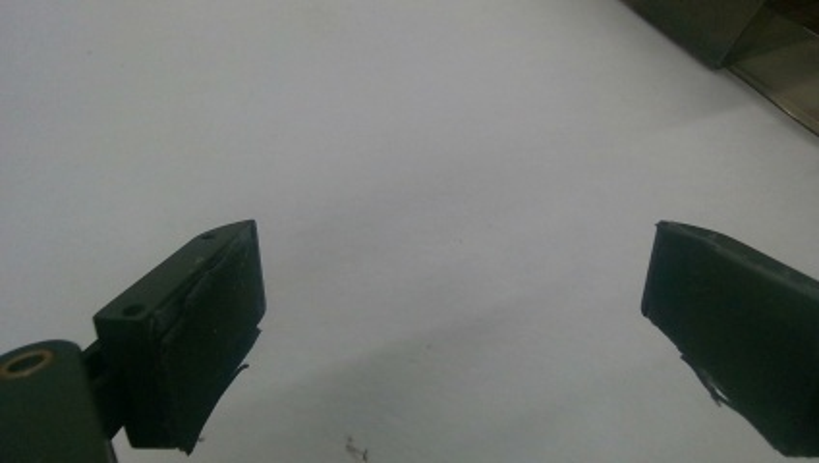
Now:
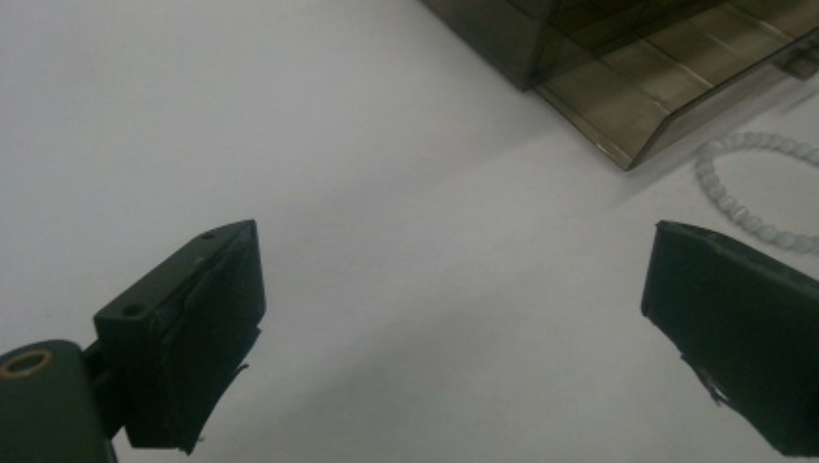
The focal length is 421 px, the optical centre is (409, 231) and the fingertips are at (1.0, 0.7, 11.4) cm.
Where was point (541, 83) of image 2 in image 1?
[735, 63]
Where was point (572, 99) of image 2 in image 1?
[769, 78]
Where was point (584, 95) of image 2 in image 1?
[784, 74]
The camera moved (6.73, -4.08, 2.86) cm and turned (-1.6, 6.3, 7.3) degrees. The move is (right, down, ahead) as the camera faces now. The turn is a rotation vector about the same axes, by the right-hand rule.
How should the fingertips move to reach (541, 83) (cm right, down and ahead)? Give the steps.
Match in image 1: (735, 63)
Lens distortion: small
Without the rotation = (735, 63) rotated by (1.6, -6.3, -7.3) degrees = (647, 27)
Parallax in x = 647 − 541 = 106 px
Pixels from centre = 647 − 409 = 238 px
Depth = (focal length × move right − pixels from centre × move ahead) ÷ parallax = (421 × 6.73 − 238 × 2.86) ÷ 106 = (2833.33 − 680.68) ÷ 106 = 2152.65 ÷ 106 = 20.3 cm
Right of the camera = (x − centre x) × depth ÷ focal length = (541 − 409) × 20.3 ÷ 421 = 6.4 cm
Down from the camera = (y − centre y) × depth ÷ focal length = (83 − 231) × 20.3 ÷ 421 = -7.1 cm
From the fingertips = (right, down, depth) − fingertips = (6.4, -7.1, 20.3) − (1.0, 0.7, 11.4) = (5.4, -7.8, 8.9) cm
Between the fingers? no
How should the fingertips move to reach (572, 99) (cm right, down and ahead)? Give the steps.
Match in image 1: (769, 78)
Lens distortion: small
Without the rotation = (769, 78) rotated by (1.6, -6.3, -7.3) degrees = (678, 38)
Parallax in x = 678 − 572 = 106 px
Pixels from centre = 678 − 409 = 269 px
Depth = (focal length × move right − pixels from centre × move ahead) ÷ parallax = (421 × 6.73 − 269 × 2.86) ÷ 106 = (2833.33 − 769.34) ÷ 106 = 2063.99 ÷ 106 = 19.5 cm
Right of the camera = (x − centre x) × depth ÷ focal length = (572 − 409) × 19.5 ÷ 421 = 7.5 cm
Down from the camera = (y − centre y) × depth ÷ focal length = (99 − 231) × 19.5 ÷ 421 = -6.1 cm
From the fingertips = (right, down, depth) − fingertips = (7.5, -6.1, 19.5) − (1.0, 0.7, 11.4) = (6.5, -6.8, 8.1) cm
Between the fingers? no
